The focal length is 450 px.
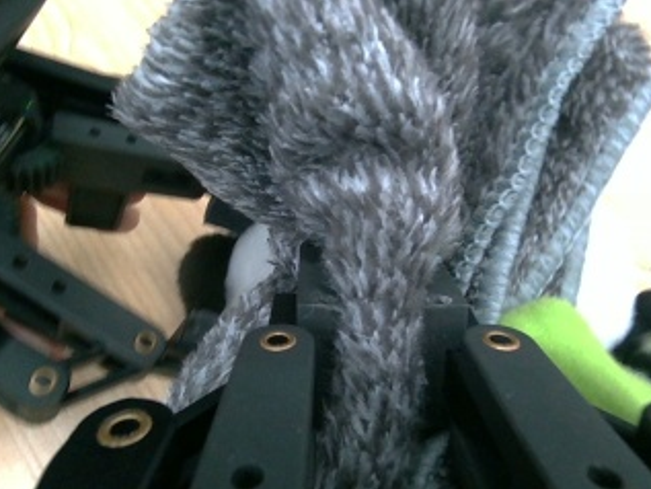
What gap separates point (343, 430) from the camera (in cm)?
7.4

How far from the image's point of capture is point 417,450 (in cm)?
7.4

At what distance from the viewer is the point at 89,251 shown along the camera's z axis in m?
0.224

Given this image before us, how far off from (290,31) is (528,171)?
0.049m

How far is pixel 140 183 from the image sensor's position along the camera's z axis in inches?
5.61

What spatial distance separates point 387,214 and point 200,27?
46 millimetres

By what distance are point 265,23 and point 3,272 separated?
7.8cm

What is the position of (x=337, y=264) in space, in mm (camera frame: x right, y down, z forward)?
(2, 3, 78)

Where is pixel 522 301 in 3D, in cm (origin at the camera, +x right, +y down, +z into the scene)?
(3.9, 1.1, 8.8)

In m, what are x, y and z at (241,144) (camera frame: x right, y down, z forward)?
(-0.016, -0.019, 0.085)

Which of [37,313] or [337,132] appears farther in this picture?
[37,313]

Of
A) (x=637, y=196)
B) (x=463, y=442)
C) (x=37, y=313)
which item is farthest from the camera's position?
(x=637, y=196)

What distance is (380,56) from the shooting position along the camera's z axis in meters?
0.072

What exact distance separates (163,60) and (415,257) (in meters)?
0.057

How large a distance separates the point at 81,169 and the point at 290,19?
0.090 metres

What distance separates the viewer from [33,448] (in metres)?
0.187

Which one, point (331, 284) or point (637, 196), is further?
point (637, 196)

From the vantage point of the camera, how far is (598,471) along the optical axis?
0.048 metres

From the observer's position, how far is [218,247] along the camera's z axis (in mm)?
168

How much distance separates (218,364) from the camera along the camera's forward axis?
0.089 meters

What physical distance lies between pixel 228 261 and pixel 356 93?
0.334 ft

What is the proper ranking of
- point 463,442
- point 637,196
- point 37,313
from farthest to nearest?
point 637,196
point 37,313
point 463,442
